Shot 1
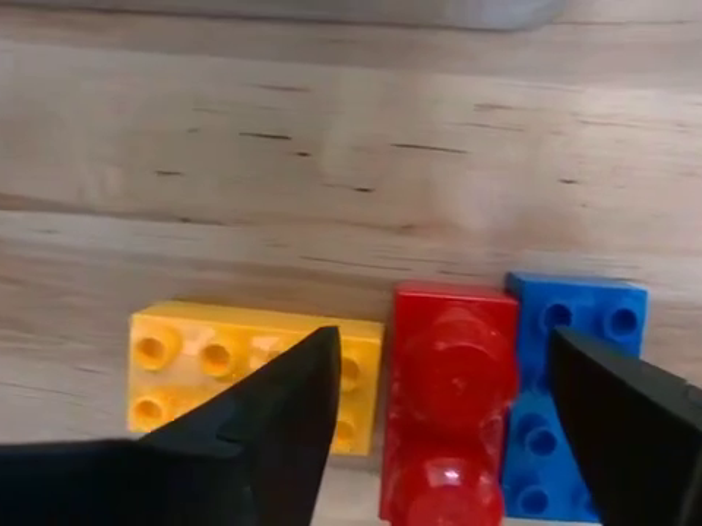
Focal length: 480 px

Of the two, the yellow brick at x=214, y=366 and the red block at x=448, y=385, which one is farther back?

the yellow brick

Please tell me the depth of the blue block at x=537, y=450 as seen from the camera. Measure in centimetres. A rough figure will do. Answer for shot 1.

12 centimeters

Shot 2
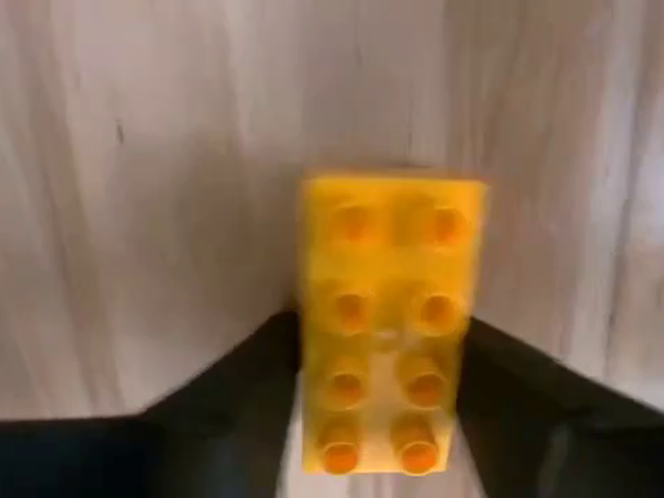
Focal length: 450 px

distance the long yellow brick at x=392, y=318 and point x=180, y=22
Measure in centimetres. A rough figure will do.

7 centimeters

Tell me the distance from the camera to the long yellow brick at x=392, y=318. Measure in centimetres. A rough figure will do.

9 centimeters

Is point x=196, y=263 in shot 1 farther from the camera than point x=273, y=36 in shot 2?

yes

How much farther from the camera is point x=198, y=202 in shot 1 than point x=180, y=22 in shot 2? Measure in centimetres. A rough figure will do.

6 centimeters

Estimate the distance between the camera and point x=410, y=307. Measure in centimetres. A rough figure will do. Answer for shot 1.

12 centimeters

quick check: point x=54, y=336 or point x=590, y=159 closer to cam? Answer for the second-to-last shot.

point x=590, y=159

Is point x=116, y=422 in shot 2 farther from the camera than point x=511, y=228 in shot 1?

no

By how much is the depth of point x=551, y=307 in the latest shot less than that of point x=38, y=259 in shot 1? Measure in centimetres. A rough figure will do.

4 centimeters

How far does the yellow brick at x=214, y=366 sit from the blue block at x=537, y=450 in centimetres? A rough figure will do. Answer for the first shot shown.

9 centimeters

